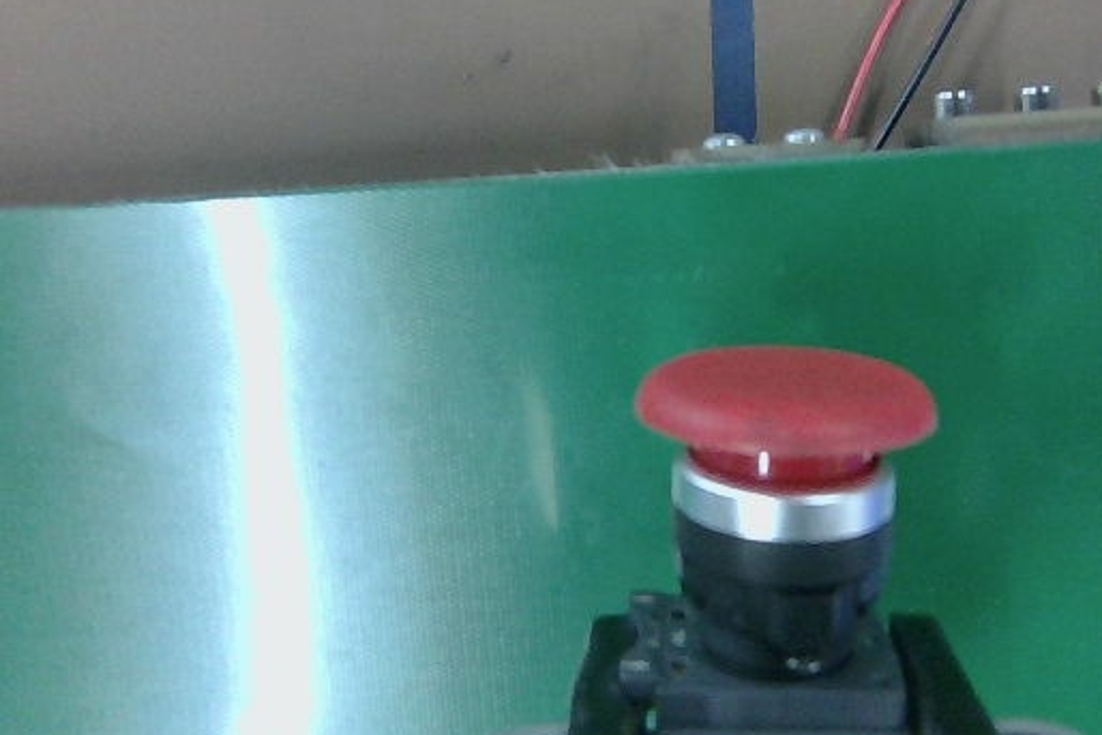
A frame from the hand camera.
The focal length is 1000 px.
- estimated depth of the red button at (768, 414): 14 centimeters
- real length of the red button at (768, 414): 4 centimeters
